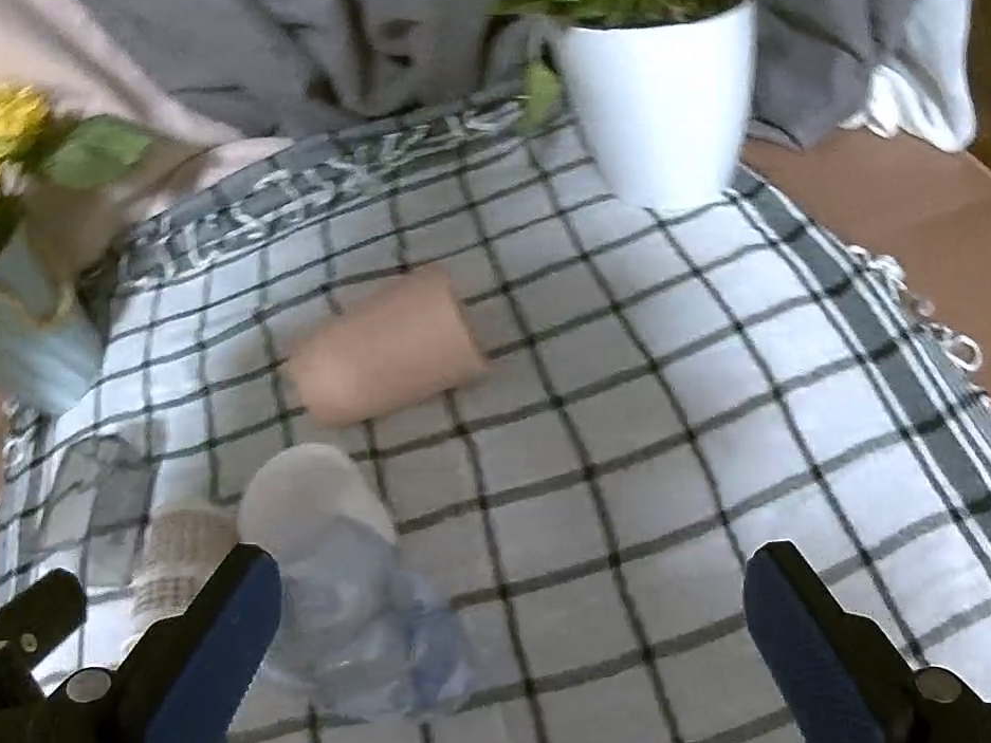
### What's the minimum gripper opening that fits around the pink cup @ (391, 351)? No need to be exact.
7 centimetres

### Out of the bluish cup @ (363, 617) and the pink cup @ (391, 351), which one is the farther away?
The pink cup

